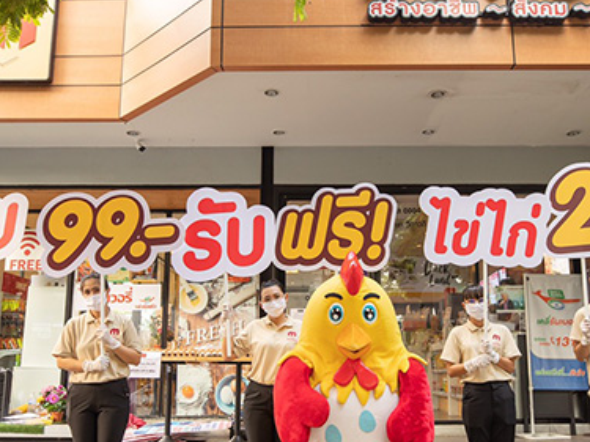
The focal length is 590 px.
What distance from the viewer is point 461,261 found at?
174 inches

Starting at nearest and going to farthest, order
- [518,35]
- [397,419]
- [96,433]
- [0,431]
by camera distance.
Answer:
[397,419], [96,433], [518,35], [0,431]

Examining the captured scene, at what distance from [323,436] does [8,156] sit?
256 inches

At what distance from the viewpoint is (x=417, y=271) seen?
7.81 meters

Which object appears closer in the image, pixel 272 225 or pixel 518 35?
pixel 272 225

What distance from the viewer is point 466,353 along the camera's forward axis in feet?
14.5

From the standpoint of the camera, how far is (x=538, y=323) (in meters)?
7.09

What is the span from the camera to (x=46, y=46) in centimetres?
713

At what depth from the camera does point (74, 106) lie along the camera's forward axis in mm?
6999

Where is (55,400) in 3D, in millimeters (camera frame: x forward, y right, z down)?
(7632, -3123, 2352)

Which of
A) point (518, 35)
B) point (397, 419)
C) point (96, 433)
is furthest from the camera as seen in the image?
point (518, 35)

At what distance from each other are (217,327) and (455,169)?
12.3 ft

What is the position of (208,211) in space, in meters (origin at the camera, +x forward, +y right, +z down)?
(4.66, -0.67, -0.06)

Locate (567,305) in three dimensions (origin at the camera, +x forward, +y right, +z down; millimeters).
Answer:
(7201, 3361, 1056)

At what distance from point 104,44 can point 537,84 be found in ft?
16.0

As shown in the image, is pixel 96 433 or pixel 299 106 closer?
pixel 96 433

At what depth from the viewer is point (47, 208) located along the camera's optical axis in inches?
179

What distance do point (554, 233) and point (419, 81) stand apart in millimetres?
2301

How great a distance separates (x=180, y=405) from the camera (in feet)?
26.1

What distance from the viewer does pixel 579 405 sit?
7.15 metres

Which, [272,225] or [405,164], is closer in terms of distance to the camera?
[272,225]

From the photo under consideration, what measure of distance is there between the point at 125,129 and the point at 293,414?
16.6 feet

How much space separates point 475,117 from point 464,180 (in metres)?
1.05
